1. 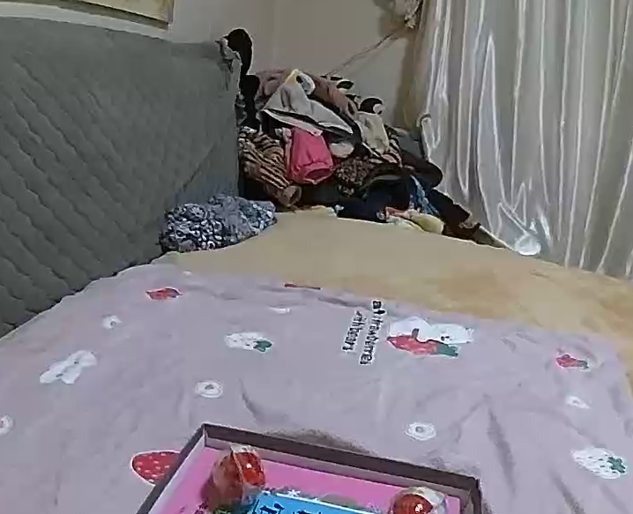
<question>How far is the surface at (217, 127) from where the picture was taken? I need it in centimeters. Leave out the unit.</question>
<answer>174</answer>
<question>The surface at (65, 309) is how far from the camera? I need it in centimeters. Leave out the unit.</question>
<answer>87</answer>
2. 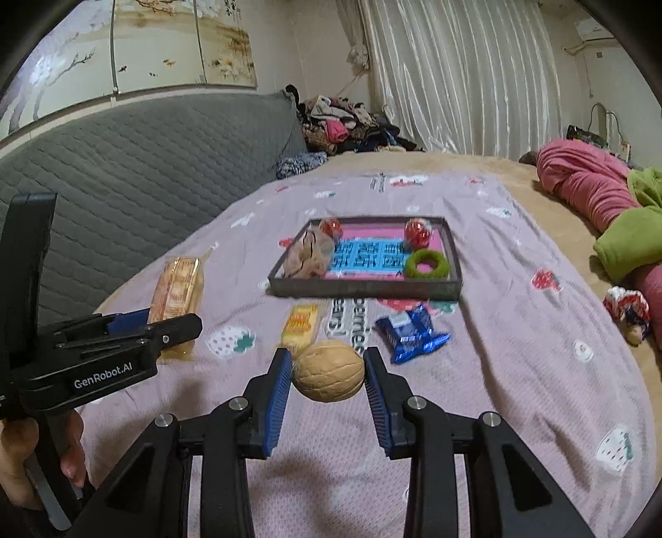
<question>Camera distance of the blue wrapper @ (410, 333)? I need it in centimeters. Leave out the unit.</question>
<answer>27</answer>
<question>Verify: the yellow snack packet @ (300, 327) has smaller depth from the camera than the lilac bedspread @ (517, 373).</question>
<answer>no</answer>
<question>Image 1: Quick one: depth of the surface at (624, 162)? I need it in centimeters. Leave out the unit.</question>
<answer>241</answer>
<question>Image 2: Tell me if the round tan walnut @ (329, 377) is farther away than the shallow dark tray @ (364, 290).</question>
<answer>no</answer>
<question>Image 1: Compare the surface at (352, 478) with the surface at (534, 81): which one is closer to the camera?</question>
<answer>surface at (352, 478)</answer>
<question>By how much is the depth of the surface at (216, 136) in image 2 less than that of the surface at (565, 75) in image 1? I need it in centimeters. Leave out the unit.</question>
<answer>147</answer>
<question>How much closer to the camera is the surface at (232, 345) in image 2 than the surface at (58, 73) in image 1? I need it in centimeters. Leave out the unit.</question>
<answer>70</answer>
